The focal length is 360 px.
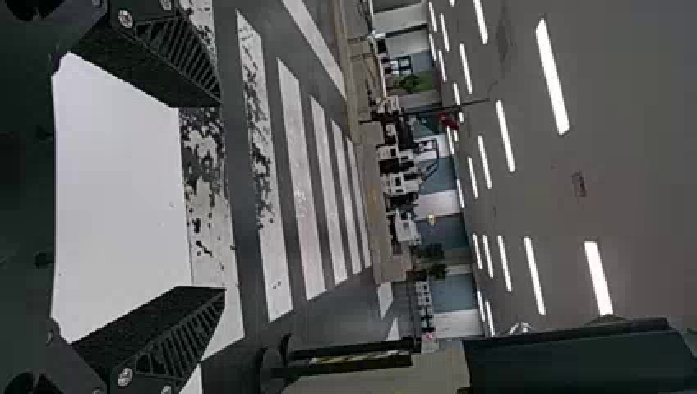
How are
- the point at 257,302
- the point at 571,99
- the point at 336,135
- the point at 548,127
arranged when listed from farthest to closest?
the point at 336,135 > the point at 548,127 > the point at 571,99 > the point at 257,302

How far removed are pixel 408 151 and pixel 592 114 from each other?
281.90 inches

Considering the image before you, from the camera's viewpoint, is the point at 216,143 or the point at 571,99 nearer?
the point at 216,143

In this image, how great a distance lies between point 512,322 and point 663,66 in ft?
23.81

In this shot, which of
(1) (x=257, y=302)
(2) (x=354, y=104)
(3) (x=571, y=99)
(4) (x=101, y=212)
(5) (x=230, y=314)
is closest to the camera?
(4) (x=101, y=212)

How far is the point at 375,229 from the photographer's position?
7.03m

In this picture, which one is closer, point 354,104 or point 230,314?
point 230,314

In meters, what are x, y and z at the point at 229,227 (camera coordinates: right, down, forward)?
(-0.723, 0.186, 2.067)

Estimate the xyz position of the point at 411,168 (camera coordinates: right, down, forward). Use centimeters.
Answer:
(160.5, -75.8, 996.9)

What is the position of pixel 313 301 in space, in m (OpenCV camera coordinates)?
(-0.368, 0.953, 3.206)

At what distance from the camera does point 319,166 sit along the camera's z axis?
414.0 centimetres

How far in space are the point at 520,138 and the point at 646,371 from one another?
15.703 feet

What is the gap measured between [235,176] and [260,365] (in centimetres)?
116.0

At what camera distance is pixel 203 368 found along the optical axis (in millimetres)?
1636

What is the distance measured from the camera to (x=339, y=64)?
21.870 ft

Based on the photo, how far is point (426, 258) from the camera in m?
14.69

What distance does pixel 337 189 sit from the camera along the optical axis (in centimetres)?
487.2

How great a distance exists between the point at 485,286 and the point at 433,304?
3.27 m

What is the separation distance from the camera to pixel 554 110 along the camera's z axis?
3.85 metres

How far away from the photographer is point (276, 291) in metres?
2.54

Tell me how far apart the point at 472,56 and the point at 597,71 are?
5.39 m

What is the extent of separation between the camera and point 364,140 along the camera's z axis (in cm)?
692.8

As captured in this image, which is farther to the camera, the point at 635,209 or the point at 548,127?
the point at 548,127
